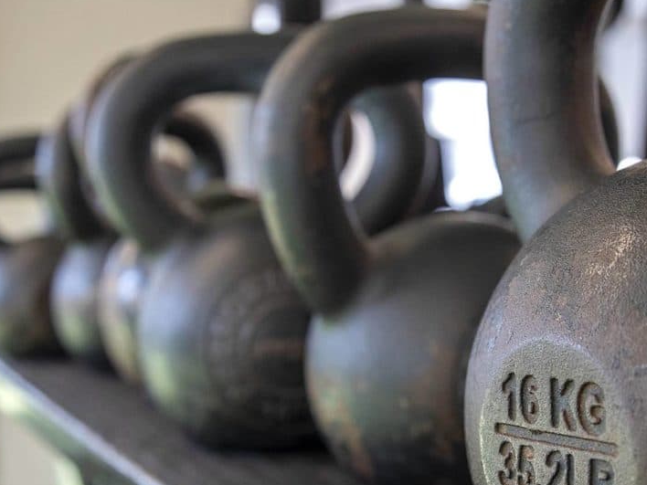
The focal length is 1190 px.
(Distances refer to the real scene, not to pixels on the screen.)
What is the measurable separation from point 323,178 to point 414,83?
0.17 metres

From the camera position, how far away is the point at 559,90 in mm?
470

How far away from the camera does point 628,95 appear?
10236 mm

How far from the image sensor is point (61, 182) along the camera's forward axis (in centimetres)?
122

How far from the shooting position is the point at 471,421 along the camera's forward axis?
430 millimetres

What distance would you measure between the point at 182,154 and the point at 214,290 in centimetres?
191

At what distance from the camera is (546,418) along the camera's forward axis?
0.39m

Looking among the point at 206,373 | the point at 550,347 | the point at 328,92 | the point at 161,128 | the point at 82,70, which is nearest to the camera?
the point at 550,347

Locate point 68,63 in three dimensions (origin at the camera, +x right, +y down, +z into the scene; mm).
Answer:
(-579, -406, 2758)

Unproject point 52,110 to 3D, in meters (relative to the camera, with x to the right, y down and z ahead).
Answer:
(-0.62, -0.30, 2.77)

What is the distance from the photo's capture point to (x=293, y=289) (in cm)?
81

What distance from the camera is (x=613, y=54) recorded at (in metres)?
10.5

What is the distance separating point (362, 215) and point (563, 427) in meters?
0.55

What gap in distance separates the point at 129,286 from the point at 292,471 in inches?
13.0

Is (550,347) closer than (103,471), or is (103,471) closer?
(550,347)

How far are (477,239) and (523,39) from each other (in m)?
0.22

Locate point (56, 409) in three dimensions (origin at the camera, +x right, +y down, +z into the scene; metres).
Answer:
(-0.24, 0.15, 1.05)

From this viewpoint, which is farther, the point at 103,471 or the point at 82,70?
the point at 82,70

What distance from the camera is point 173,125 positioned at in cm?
132

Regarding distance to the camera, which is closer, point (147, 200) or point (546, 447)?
point (546, 447)

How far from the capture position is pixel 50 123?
275cm

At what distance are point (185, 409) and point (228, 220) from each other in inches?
5.8

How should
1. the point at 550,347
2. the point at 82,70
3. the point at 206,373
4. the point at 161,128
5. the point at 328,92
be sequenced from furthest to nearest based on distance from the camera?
the point at 82,70 → the point at 161,128 → the point at 206,373 → the point at 328,92 → the point at 550,347
